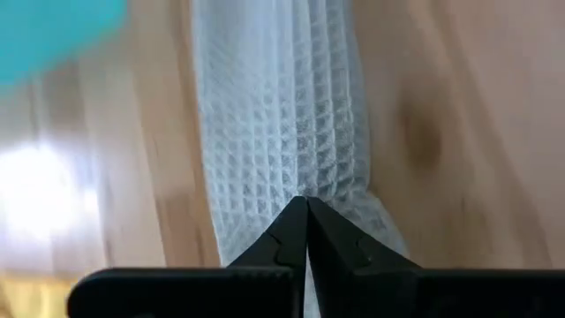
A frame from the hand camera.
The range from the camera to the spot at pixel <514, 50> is 13 centimetres.
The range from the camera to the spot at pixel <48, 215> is 20 centimetres.
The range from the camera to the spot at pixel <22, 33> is 19 centimetres.
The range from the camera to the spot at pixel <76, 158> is 19 centimetres.
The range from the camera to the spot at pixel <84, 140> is 19 centimetres.
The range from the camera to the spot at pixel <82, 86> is 20 centimetres.
